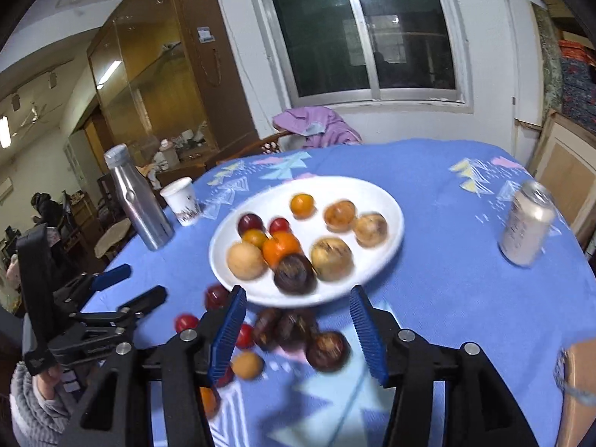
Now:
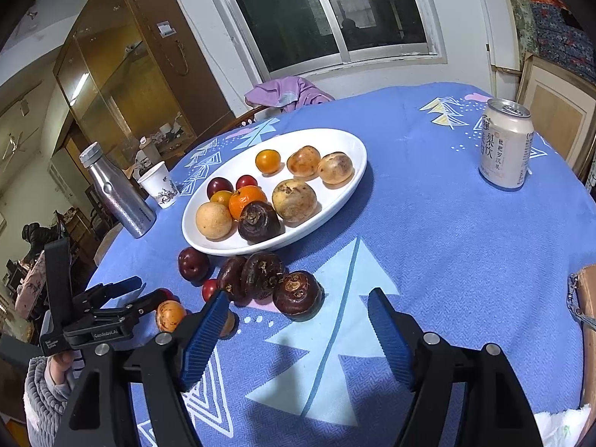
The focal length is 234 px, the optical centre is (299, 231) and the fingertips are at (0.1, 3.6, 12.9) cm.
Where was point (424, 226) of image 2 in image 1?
[446, 300]
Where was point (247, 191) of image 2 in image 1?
[283, 239]
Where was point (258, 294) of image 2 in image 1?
[288, 345]
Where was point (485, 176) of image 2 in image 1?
[504, 252]
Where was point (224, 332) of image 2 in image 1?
[249, 374]
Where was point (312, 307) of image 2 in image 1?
[340, 363]
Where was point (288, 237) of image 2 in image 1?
[325, 297]
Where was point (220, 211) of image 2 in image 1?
[254, 253]
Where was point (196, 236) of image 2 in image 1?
[225, 273]
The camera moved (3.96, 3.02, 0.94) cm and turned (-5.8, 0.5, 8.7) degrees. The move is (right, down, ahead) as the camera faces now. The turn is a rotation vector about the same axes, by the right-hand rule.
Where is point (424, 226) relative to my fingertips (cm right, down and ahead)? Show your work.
In image 1: (446, 300)
Lens distortion: too large to triangulate
Depth ≈ 19.8 cm
Right of the camera ≈ 11.9 cm
Down from the camera ≈ -0.4 cm
From the fingertips = (right, down, depth) − fingertips = (11.9, -0.4, 19.8) − (0.1, 3.6, 12.9) = (11.8, -4.0, 6.9) cm
If I closed now, would that point be between the fingertips? no
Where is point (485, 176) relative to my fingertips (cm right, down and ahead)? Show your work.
In image 1: (504, 252)
Lens distortion: too large to triangulate
Depth ≈ 19.9 cm
Right of the camera ≈ 21.4 cm
Down from the camera ≈ -6.3 cm
From the fingertips = (right, down, depth) − fingertips = (21.4, -6.3, 19.9) − (0.1, 3.6, 12.9) = (21.3, -9.9, 7.0) cm
If I closed now, would that point be between the fingertips? no
